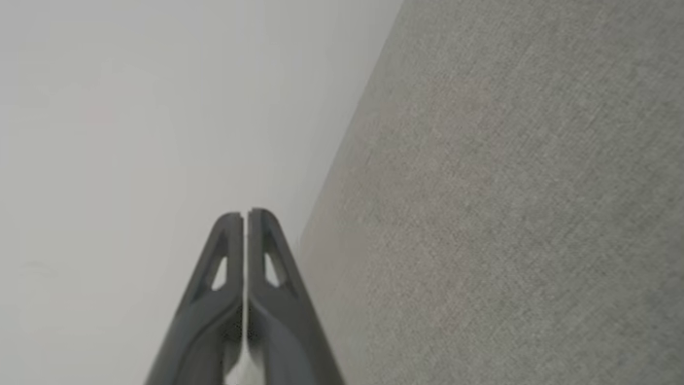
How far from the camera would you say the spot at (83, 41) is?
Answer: 51.1 cm.
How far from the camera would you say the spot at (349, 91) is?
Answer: 62.9 cm.
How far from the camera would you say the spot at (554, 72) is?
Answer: 21.8 cm.
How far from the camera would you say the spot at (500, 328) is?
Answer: 22.1 cm.
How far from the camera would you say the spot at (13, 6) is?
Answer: 46.6 cm.
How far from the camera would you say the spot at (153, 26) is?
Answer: 52.6 cm.
